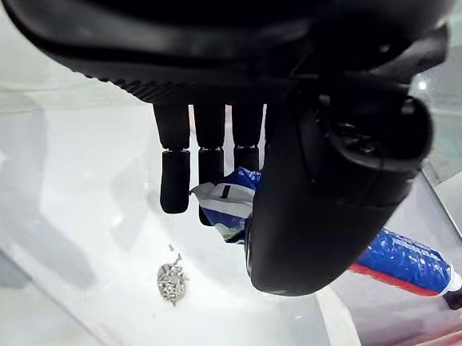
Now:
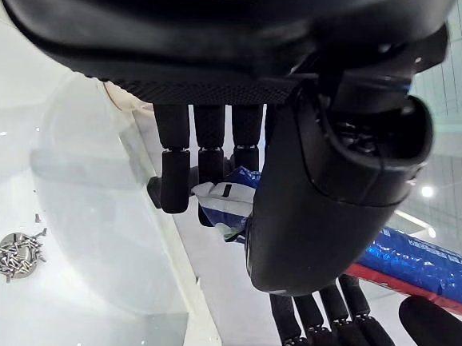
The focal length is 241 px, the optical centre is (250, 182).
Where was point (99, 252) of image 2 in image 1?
[224, 260]
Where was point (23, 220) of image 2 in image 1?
[163, 252]
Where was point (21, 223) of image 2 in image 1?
[163, 255]
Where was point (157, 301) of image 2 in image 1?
hidden
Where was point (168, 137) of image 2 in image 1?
on the gripper
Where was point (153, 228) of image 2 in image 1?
hidden
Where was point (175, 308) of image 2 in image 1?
hidden
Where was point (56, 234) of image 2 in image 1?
[189, 256]
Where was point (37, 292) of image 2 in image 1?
[196, 306]
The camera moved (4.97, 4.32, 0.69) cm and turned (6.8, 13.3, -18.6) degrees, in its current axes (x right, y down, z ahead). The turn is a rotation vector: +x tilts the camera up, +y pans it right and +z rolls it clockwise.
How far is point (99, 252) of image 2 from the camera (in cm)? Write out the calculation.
Same point in image 1: (224, 260)
Lens distortion: small
Corrected for the turn = (224, 260) rotated by (-6.8, -13.3, 18.6) degrees = (131, 276)
Shift in x = 131 - 99 = 32 px
Pixels from centre = 131 - 250 = -119 px
Depth = (focal length * move right - pixels from centre * move ahead) / shift = (241 * 4.97 - (-119) * 0.69) / 32 = (1197.77 - (-82.11)) / 32 = 1279.88 / 32 = 40.0 cm
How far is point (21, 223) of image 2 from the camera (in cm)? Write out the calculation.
Same point in image 1: (163, 255)
Lens distortion: small
Corrected for the turn = (163, 255) rotated by (-6.8, -13.3, 18.6) degrees = (60, 252)
Shift in x = 60 - 21 = 39 px
Pixels from centre = 60 - 250 = -190 px
Depth = (focal length * move right - pixels from centre * move ahead) / shift = (241 * 4.97 - (-190) * 0.69) / 39 = (1197.77 - (-131.1)) / 39 = 1328.87 / 39 = 34.1 cm
